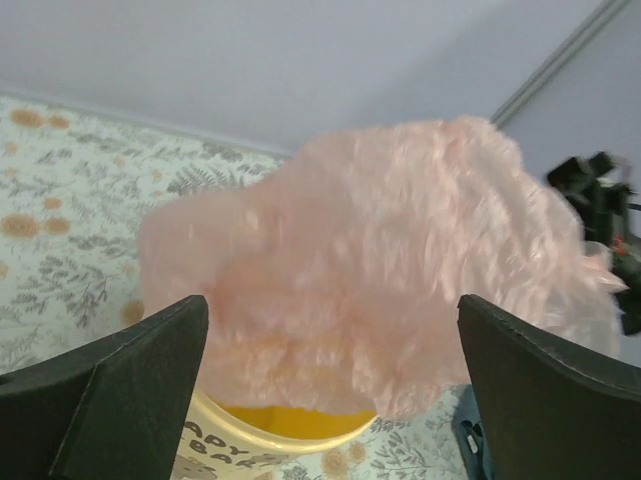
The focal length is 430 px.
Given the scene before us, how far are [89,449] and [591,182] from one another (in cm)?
41.1

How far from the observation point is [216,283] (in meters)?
0.238

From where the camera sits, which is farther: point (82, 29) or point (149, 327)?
point (82, 29)

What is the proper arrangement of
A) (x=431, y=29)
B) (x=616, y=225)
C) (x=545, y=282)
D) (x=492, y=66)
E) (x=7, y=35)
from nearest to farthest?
(x=545, y=282) → (x=616, y=225) → (x=7, y=35) → (x=431, y=29) → (x=492, y=66)

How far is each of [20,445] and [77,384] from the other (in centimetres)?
1.5

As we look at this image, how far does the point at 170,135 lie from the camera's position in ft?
2.597

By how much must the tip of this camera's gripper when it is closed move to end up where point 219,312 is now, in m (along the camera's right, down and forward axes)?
(-0.060, 0.020, 0.091)

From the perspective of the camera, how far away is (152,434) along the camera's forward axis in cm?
10.5

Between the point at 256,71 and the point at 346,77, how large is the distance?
0.566 ft

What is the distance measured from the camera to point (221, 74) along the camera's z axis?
750 mm

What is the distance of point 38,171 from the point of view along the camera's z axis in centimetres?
61.4

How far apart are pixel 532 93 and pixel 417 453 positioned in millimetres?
813

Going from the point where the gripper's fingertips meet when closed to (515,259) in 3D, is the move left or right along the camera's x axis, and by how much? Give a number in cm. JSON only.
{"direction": "right", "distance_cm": 10.6}

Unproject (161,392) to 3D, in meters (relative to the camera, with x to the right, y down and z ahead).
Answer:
(-0.040, 0.039, 0.110)

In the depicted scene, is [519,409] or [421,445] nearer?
[519,409]

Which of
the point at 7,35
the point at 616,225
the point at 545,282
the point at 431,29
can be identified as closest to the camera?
the point at 545,282

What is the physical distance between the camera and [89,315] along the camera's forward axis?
53.0cm

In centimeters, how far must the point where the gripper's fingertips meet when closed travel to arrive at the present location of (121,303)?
48.9

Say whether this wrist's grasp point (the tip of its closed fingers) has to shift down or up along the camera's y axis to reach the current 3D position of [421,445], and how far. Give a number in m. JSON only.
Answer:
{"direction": "down", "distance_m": 0.299}

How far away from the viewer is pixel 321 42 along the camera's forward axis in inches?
29.57

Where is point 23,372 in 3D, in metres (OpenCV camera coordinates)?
(-0.056, 0.025, 0.083)

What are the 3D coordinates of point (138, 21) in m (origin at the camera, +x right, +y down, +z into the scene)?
(-0.266, -0.322, 0.645)

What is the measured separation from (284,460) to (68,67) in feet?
2.145

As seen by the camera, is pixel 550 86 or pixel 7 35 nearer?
pixel 7 35

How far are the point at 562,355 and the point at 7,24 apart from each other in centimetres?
77.2

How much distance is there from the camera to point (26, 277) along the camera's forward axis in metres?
0.521

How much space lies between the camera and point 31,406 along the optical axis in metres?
0.065
